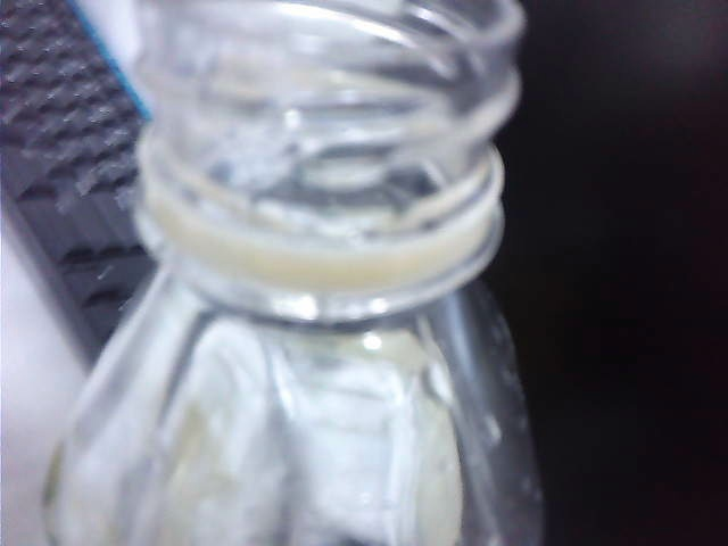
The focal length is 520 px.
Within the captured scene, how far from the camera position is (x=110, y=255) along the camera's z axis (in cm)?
27.5

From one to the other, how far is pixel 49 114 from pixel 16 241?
3.54 inches

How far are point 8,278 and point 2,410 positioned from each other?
6.9 cm

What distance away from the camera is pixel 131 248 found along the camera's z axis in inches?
11.38

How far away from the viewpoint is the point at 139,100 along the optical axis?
375 millimetres

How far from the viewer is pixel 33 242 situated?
25.0 cm

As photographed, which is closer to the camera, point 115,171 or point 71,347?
point 71,347

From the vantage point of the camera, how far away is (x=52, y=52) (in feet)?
1.11

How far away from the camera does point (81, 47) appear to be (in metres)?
0.37

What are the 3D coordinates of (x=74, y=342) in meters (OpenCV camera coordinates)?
(-0.145, 0.035, 0.255)

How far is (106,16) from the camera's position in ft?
1.29

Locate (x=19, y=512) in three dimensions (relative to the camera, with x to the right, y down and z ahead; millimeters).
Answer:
(-135, 93, 199)

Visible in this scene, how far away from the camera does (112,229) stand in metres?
0.29

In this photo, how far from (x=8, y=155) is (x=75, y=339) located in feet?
0.34

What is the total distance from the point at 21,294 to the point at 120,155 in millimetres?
115

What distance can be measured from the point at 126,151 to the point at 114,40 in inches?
4.65

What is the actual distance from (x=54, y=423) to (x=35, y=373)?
0.03 metres

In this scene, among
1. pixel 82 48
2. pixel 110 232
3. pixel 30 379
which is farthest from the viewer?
pixel 82 48

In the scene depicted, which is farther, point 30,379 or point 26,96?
point 26,96

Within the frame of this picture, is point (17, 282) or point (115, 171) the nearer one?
point (17, 282)

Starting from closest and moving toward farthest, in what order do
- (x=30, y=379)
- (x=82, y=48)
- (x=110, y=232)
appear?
(x=30, y=379), (x=110, y=232), (x=82, y=48)

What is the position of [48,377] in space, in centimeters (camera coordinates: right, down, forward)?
(-14.7, 4.8, 23.7)

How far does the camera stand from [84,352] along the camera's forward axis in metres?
0.24
